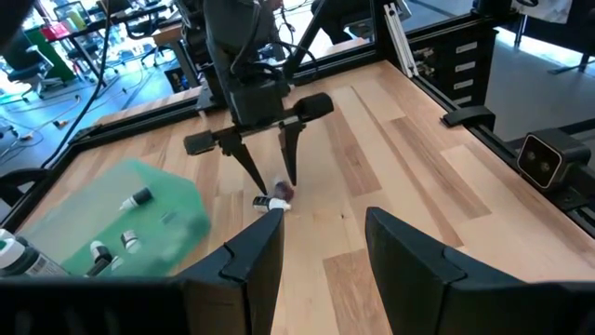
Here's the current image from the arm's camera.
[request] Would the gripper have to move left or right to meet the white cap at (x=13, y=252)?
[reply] left
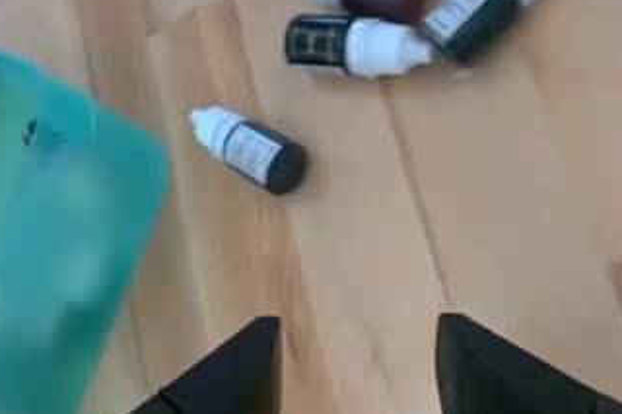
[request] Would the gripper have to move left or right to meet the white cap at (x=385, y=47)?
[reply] right
